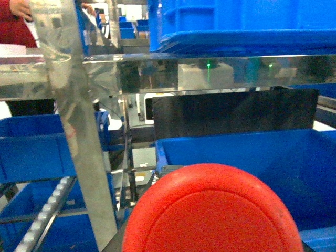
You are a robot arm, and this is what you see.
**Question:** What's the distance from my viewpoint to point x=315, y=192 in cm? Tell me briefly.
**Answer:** Point x=315, y=192 is at a depth of 60.7 cm.

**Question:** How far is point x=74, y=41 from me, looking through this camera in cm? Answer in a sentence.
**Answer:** As far as I can tell, point x=74, y=41 is 19.3 cm from the camera.

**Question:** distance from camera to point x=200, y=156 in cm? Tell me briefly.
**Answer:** The camera sees point x=200, y=156 at a depth of 59.6 cm.

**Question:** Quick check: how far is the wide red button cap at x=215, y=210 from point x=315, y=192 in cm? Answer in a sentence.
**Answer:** The estimated distance from point x=315, y=192 to the wide red button cap at x=215, y=210 is 69.6 cm.

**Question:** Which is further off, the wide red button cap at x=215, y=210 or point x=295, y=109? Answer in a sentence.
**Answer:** From the camera's viewpoint, the farther of the wide red button cap at x=215, y=210 and point x=295, y=109 is point x=295, y=109.

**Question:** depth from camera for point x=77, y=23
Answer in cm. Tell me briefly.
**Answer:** The picture puts point x=77, y=23 at a depth of 18.8 cm.

